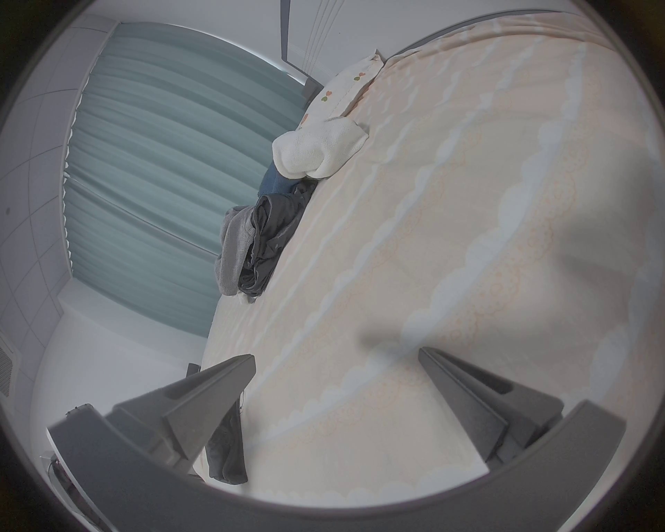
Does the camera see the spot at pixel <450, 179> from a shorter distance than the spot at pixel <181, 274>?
Yes
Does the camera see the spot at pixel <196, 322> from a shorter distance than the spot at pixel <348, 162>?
No
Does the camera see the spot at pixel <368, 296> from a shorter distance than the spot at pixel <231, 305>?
Yes
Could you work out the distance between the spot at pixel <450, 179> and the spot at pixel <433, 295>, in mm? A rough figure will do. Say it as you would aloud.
Eighty-three millimetres
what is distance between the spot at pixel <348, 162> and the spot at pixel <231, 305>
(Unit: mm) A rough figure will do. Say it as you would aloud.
Seven hundred eleven millimetres
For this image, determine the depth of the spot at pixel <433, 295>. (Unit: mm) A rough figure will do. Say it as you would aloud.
Ninety-two millimetres
